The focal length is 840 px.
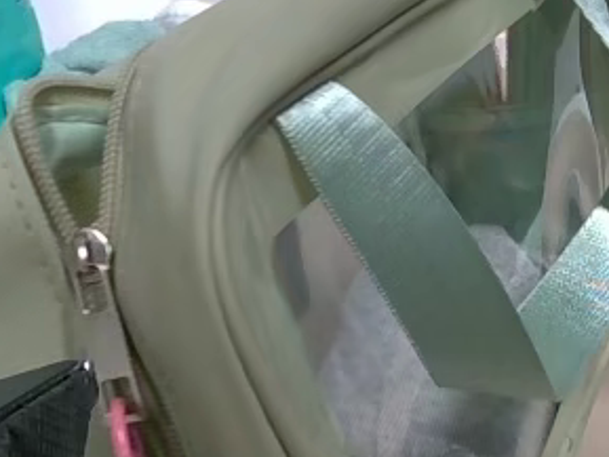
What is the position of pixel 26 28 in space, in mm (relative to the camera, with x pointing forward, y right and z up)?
(681, -220, 157)

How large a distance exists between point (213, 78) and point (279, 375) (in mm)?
53

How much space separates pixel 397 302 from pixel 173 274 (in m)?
0.043

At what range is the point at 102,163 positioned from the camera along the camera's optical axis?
0.486ft

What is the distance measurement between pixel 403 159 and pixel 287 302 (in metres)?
0.034

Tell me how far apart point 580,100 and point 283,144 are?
0.507ft

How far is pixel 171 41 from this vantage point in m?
0.157

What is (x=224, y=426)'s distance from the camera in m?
0.139

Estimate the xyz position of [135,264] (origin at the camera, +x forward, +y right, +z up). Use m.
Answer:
(0.140, -0.028, -0.006)

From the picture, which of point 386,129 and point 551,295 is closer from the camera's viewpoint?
point 386,129

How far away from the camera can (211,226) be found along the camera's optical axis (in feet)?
0.445

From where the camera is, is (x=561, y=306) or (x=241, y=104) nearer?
(x=241, y=104)

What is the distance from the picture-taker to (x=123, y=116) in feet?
0.476

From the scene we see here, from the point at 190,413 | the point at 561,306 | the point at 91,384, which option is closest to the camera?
the point at 91,384

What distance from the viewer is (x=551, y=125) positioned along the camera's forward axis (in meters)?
0.277

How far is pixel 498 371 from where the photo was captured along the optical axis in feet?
0.570

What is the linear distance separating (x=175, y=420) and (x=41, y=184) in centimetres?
4.7

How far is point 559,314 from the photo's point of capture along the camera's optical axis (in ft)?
0.696

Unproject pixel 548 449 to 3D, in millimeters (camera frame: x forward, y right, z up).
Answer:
(261, 79, -71)

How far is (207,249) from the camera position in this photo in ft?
0.443

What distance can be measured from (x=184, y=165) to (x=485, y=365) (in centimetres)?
7.7

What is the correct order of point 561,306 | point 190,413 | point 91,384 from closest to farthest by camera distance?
point 91,384 → point 190,413 → point 561,306
